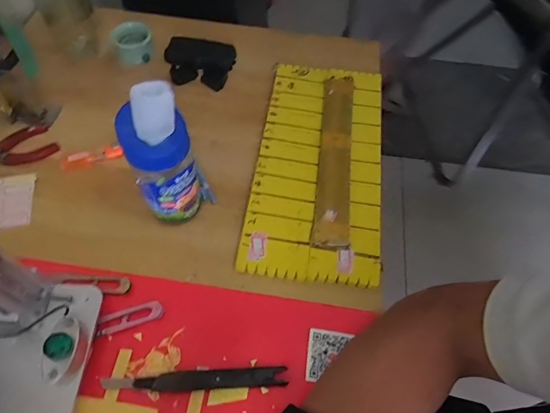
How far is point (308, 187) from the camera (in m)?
0.513
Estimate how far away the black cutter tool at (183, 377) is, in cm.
37.5
